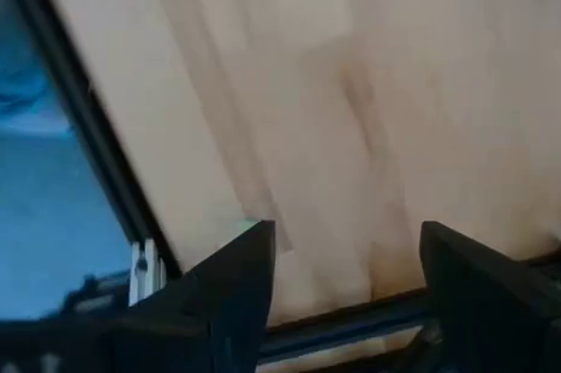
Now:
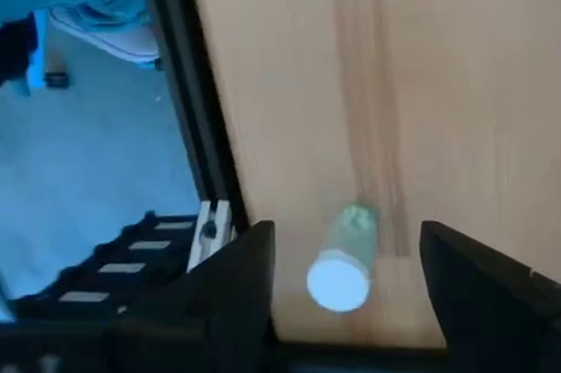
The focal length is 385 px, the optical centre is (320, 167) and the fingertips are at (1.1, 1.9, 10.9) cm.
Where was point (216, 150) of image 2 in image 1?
[134, 200]
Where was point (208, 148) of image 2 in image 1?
[127, 199]
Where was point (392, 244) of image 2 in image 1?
[279, 242]
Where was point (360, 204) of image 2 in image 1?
[248, 219]
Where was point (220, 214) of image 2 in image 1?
[148, 249]
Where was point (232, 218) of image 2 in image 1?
[158, 251]
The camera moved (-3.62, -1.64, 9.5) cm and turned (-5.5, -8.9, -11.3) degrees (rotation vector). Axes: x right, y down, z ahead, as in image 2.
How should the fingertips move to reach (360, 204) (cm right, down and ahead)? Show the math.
In image 1: (248, 219)
Lens distortion: small
With the camera's turn undone = (248, 219) rotated by (5.5, 8.9, 11.3) degrees = (304, 172)
Parallax in x = 304 - 360 = -56 px
Pixels from centre = 304 - 320 = -16 px
Depth = (focal length * move right - pixels from centre * move ahead) / parallax = (385 * (-3.62) - (-16) * 9.5) / (-56) = (-1393.7 - (-152)) / (-56) = -1241.7 / (-56) = 22.2 cm
Right of the camera = (x - centre x) * depth / focal length = (360 - 320) * 22.2 / 385 = 2.3 cm
Down from the camera = (y - centre y) * depth / focal length = (204 - 167) * 22.2 / 385 = 2.1 cm
From the fingertips = (right, down, depth) - fingertips = (2.3, 2.1, 22.2) - (1.1, 1.9, 10.9) = (1.2, 0.2, 11.3) cm
Between the fingers? no
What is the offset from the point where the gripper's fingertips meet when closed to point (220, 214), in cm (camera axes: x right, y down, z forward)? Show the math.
In image 1: (148, 249)
Lens distortion: small
With the camera's turn undone = (148, 249) rotated by (5.5, 8.9, 11.3) degrees = (209, 181)
Parallax in y = 181 - 214 = -33 px
Pixels from centre = 181 - 167 = 14 px
Depth = (focal length * move down - pixels from centre * move ahead) / parallax = (385 * (-1.64) - 14 * 9.5) / (-33) = (-631.4 - 133) / (-33) = -764.4 / (-33) = 23.2 cm
Right of the camera = (x - centre x) * depth / focal length = (220 - 320) * 23.2 / 385 = -6.0 cm
Down from the camera = (y - centre y) * depth / focal length = (214 - 167) * 23.2 / 385 = 2.8 cm
From the fingertips = (right, down, depth) - fingertips = (-6.0, 2.8, 23.2) - (1.1, 1.9, 10.9) = (-7.1, 0.9, 12.3) cm
Between the fingers? no
